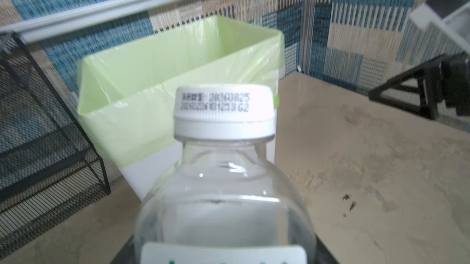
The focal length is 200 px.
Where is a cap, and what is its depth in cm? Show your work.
Location: (218, 112)
Edges: (173, 113), (274, 111)
Size in the image = sqrt((274 - 173)^2 + (113 - 111)^2) = 101 px
Actual size ≈ 3.7 cm
Distance = focal length * actual size / size in the image = 200 * 3.7 / 101 = 7.3 cm
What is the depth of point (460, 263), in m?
0.31
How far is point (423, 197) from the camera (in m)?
0.39
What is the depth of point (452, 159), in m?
0.44
